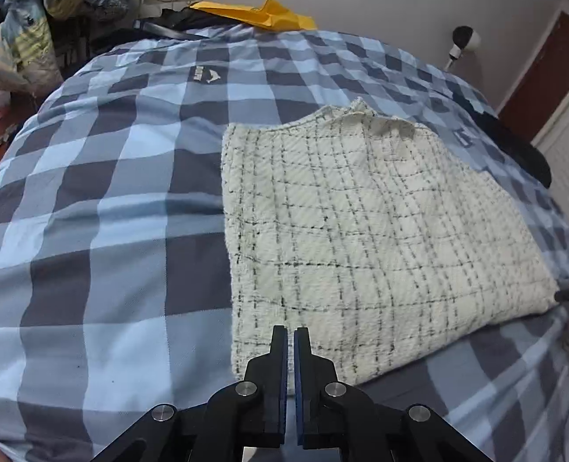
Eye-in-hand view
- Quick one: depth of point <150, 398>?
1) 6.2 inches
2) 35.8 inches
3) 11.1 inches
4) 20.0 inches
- 1
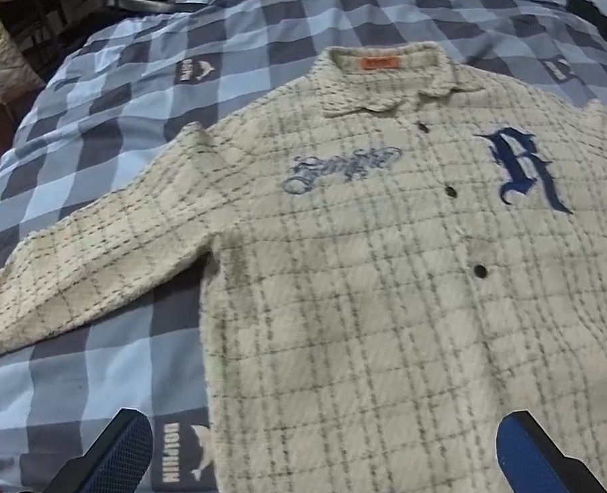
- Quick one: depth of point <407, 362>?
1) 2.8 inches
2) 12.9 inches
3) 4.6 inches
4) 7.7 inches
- 2
